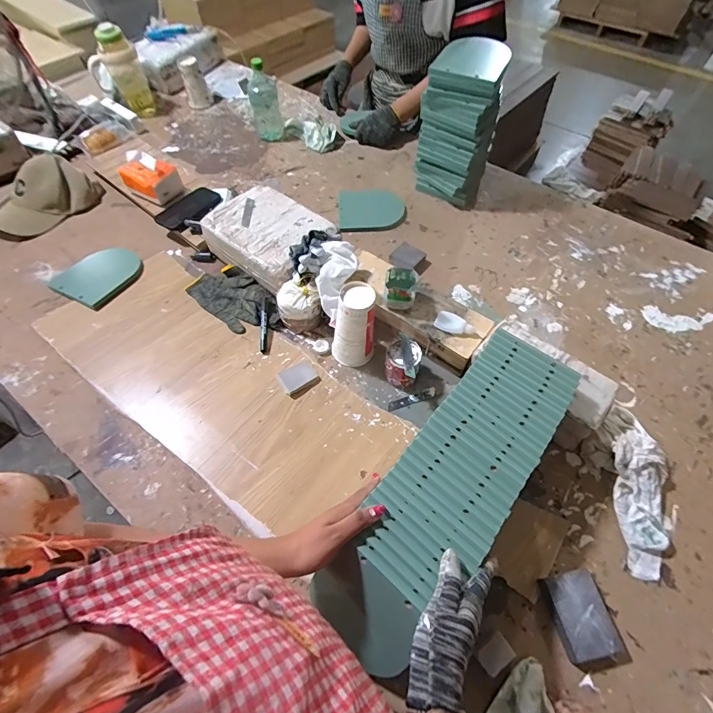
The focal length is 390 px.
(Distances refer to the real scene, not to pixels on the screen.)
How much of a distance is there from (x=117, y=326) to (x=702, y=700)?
1.143m

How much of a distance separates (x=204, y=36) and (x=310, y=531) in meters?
1.741

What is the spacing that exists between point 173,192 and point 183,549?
1.049 m

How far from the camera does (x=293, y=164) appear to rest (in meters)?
1.194

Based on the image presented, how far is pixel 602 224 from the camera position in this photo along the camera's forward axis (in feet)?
3.311

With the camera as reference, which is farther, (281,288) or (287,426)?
(281,288)

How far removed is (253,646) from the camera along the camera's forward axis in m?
0.208

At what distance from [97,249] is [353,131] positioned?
2.726 ft

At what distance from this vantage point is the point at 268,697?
0.190 meters

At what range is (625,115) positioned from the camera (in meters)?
2.185

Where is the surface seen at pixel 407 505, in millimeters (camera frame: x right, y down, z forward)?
(64, 185, 480)

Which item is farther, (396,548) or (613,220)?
(613,220)

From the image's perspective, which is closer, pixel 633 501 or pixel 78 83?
pixel 633 501

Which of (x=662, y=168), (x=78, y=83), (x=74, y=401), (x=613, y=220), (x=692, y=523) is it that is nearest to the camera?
(x=692, y=523)

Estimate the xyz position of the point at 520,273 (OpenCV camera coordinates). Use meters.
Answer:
(0.394, -0.198, 0.928)

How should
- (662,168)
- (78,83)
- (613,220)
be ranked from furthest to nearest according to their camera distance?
(662,168), (78,83), (613,220)

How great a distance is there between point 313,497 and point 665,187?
2.197 metres

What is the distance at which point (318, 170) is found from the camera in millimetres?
1165

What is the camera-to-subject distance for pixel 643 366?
31.23 inches

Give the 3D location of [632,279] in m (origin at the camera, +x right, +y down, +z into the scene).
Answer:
(0.657, -0.184, 0.920)

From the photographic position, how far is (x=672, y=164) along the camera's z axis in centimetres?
194.4

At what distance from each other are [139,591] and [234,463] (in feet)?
1.452

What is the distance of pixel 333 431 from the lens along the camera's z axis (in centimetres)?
70.0
